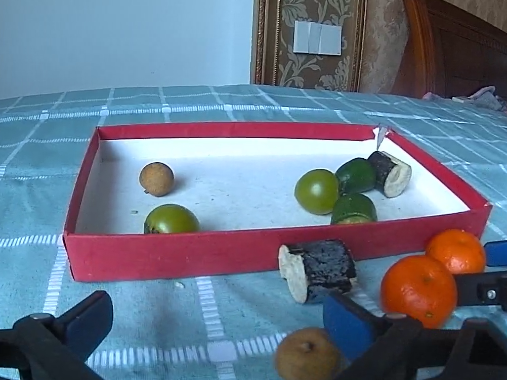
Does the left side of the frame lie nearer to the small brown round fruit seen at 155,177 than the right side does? yes
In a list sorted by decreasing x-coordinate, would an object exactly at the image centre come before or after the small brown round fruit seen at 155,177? before
